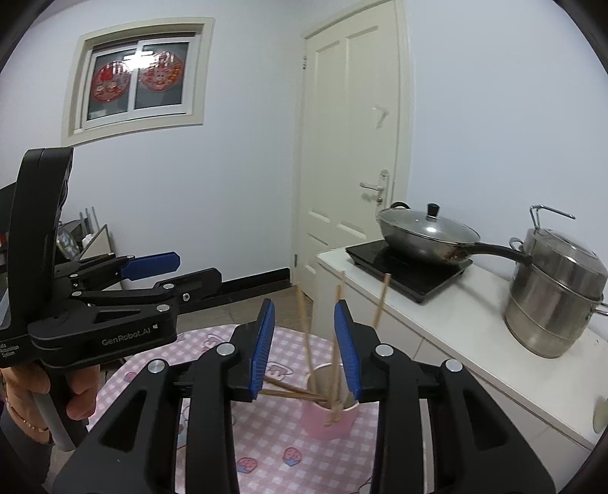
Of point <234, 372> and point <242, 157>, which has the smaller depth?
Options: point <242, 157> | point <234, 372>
point <234, 372>
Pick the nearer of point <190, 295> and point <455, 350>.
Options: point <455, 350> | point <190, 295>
point <190, 295>
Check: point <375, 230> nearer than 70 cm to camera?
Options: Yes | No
No
